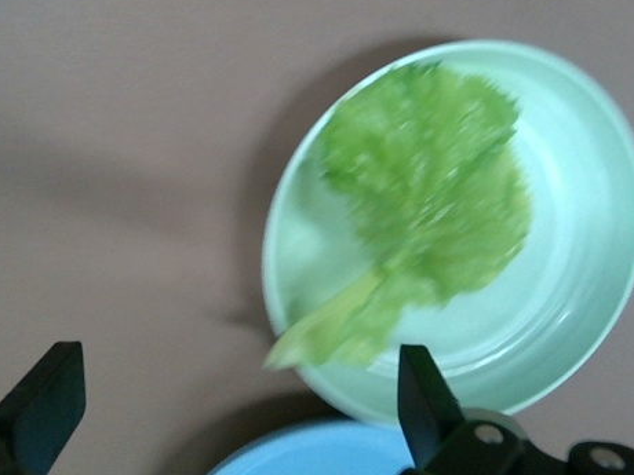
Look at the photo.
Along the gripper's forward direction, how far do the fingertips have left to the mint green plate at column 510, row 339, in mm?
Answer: 128 mm
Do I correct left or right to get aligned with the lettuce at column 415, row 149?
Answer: right
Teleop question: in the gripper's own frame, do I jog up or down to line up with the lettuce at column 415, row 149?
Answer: up
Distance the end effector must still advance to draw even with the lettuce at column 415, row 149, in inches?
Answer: 3.7 in
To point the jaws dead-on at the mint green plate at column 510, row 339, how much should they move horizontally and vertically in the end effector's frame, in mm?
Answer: right by 141 mm / down by 42 mm
